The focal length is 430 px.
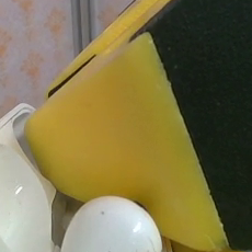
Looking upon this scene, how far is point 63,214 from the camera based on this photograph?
0.267ft

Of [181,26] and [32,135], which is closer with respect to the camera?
[181,26]

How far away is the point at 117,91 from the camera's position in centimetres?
6.3

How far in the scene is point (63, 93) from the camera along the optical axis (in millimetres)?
73

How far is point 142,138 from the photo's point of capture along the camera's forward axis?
0.07 m

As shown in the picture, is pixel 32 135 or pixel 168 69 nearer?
pixel 168 69

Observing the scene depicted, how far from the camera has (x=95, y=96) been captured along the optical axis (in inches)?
2.63

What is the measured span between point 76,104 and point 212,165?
0.02m

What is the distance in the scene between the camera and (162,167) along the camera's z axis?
0.216 ft

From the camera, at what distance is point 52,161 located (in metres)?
0.08

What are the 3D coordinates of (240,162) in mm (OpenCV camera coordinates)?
(16, 5, 63)

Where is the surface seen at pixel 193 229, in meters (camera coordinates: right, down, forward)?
(0.010, 0.016, 0.068)

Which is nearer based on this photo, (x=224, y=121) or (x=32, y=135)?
(x=224, y=121)

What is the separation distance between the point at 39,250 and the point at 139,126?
0.03 m

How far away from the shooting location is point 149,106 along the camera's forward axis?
61 millimetres

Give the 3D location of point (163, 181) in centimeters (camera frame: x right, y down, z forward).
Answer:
(0.6, 0.8, 6.7)

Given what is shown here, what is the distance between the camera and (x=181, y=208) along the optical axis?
0.07 m

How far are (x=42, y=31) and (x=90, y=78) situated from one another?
74.2 cm

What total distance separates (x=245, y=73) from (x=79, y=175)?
0.04 m

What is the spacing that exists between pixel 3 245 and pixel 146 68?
34 millimetres
